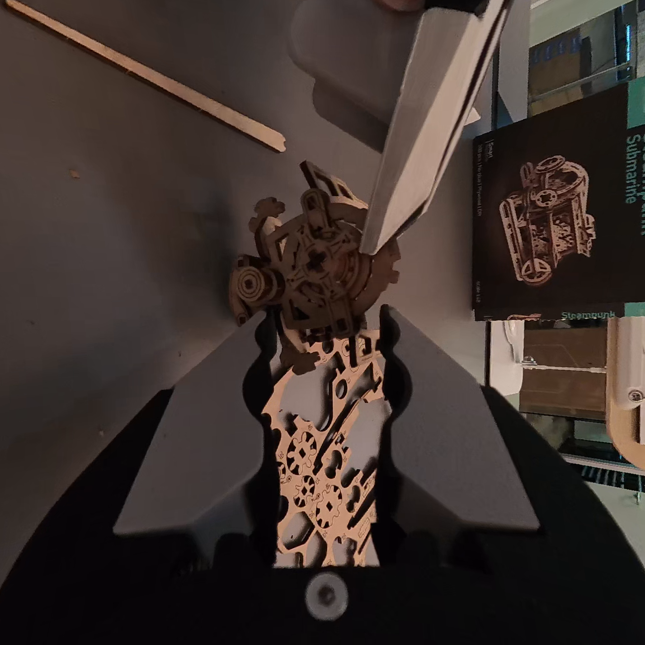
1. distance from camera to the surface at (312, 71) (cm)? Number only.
11.7
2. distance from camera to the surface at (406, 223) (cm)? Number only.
12.3
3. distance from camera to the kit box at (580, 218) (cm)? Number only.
33.3
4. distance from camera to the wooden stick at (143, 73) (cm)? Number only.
13.6
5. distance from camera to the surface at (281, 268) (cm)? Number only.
13.9
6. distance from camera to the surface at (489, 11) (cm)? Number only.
9.8
